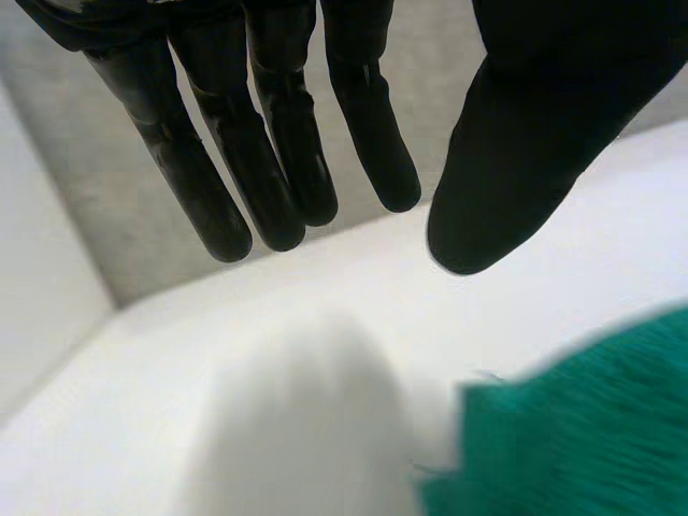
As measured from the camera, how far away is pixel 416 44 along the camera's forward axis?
50.9 centimetres

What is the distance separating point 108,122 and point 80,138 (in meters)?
0.037

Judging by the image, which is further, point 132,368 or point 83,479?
point 132,368

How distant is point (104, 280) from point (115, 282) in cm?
1.3

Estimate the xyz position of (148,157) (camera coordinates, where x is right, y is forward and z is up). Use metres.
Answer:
(-0.233, 0.499, 0.124)

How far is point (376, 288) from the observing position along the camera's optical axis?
320 millimetres

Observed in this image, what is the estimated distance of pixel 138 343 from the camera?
36.2cm

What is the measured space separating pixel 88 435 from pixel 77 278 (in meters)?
0.305

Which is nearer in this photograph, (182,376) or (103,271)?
(182,376)

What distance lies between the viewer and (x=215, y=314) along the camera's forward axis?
374 millimetres

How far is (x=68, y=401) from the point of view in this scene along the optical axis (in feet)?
0.962

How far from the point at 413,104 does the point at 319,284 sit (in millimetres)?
290

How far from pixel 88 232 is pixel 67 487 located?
0.388m

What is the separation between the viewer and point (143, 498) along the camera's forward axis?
17.4cm

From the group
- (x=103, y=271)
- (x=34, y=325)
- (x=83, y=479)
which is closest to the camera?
(x=83, y=479)

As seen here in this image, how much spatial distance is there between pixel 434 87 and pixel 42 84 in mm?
453

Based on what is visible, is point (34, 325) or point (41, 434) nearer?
point (41, 434)

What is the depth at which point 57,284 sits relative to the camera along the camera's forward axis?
444 millimetres

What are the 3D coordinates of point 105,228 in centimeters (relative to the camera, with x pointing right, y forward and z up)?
(-29.2, 51.3, 4.1)

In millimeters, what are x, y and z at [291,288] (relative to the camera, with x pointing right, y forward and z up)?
(-48, 379, -24)

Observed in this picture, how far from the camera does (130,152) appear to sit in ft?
1.623

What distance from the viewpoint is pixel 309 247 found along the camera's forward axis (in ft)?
1.659

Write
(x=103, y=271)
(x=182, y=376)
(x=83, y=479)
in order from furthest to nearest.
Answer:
(x=103, y=271)
(x=182, y=376)
(x=83, y=479)
